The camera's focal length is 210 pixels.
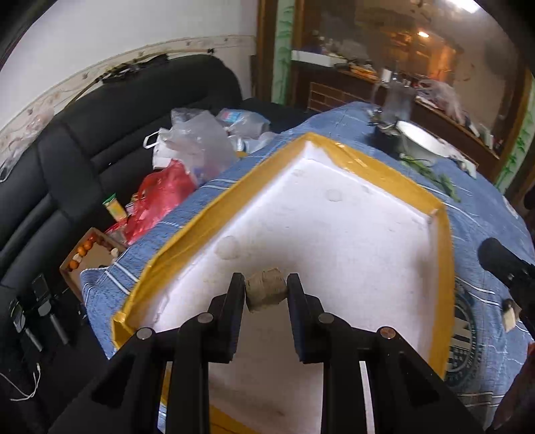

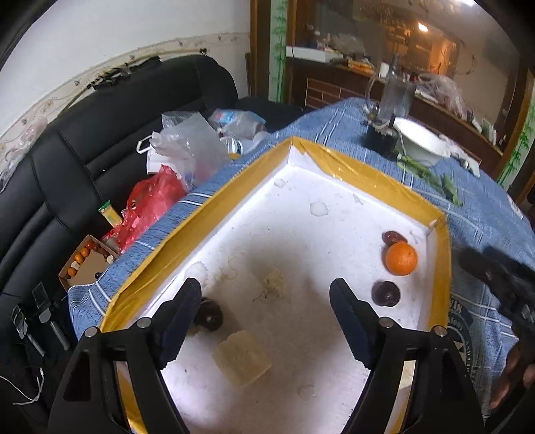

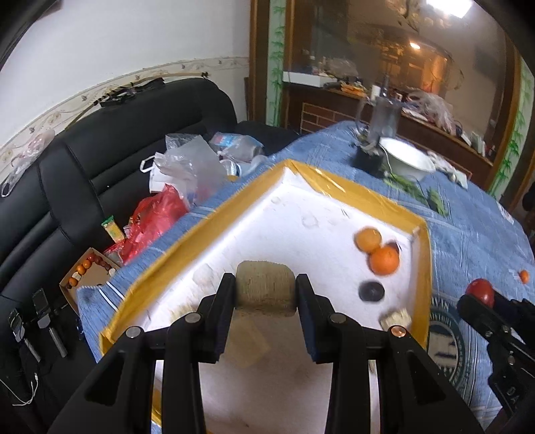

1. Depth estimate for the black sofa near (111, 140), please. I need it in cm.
57.9
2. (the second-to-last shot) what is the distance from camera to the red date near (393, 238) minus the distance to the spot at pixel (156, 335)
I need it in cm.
13.0
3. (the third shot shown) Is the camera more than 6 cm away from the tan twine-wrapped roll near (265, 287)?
Yes
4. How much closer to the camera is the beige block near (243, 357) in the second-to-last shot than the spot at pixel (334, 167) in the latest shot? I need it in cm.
24.5
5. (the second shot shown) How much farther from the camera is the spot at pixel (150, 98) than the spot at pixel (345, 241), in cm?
42.4
